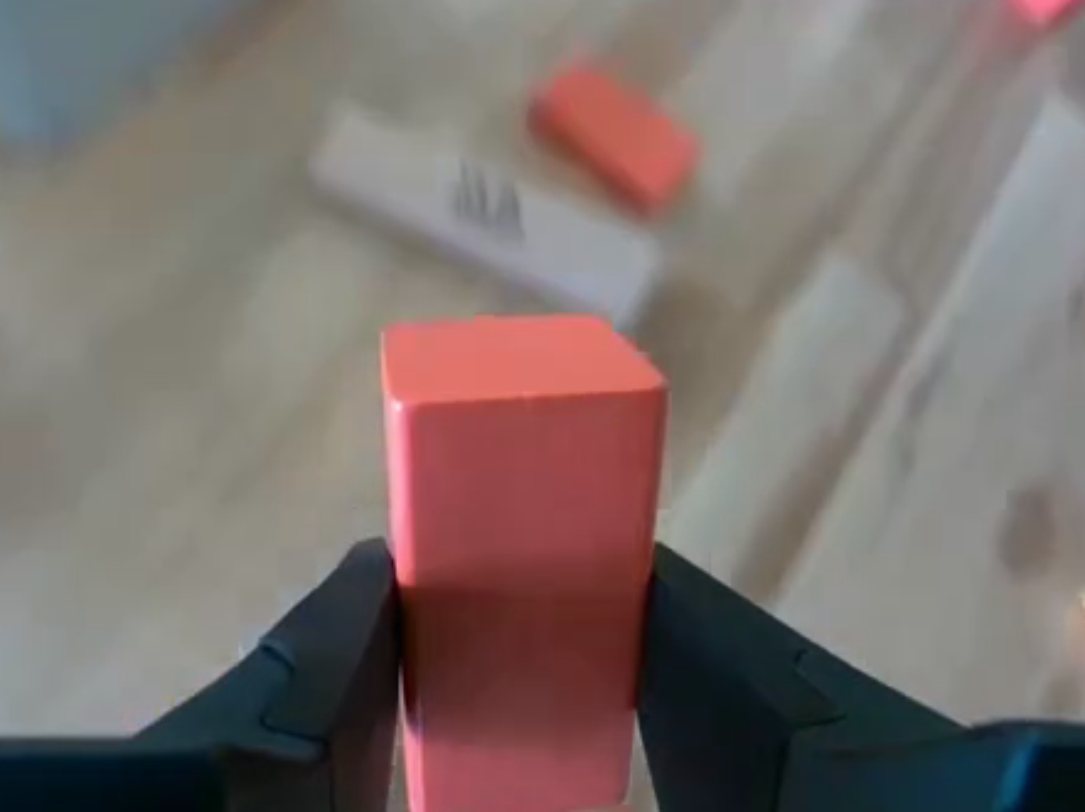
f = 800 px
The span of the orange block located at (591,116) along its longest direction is 0.061 m.
